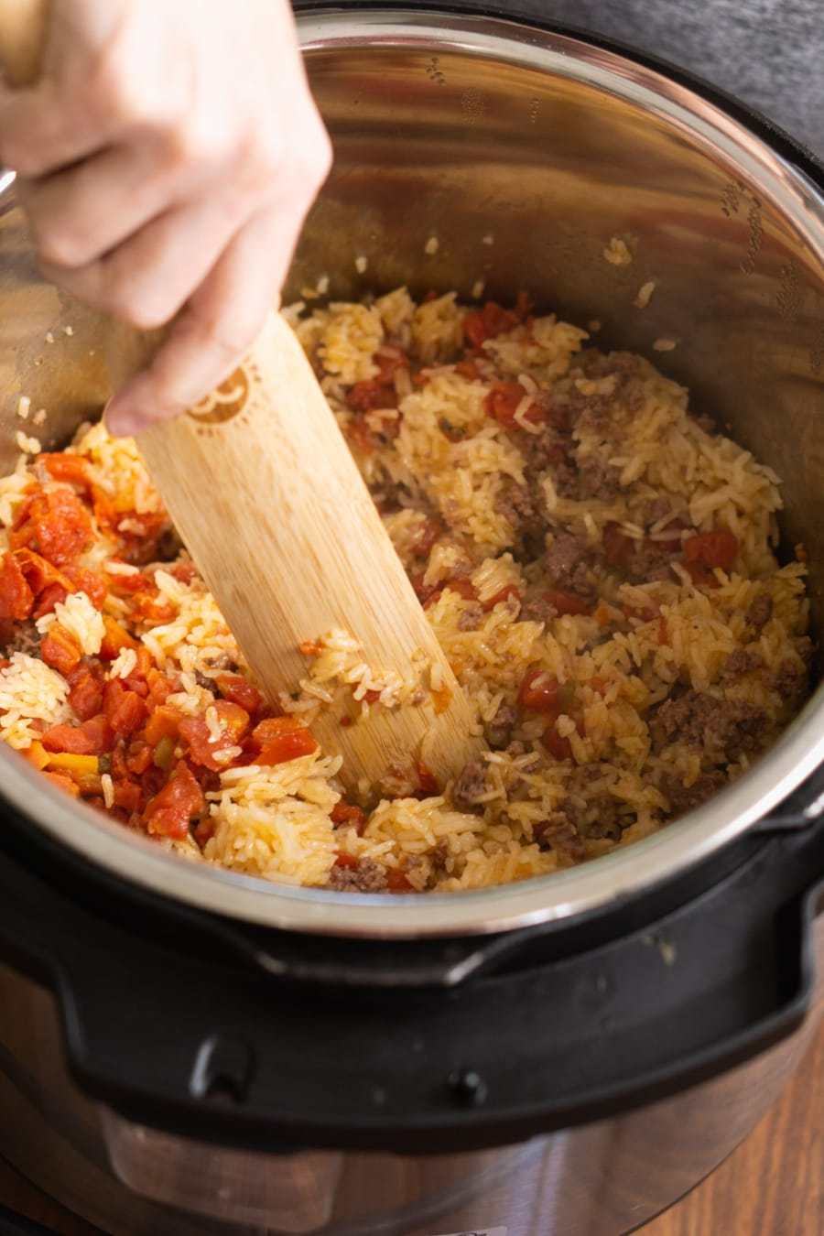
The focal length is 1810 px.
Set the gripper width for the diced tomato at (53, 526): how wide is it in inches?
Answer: 0.7 in
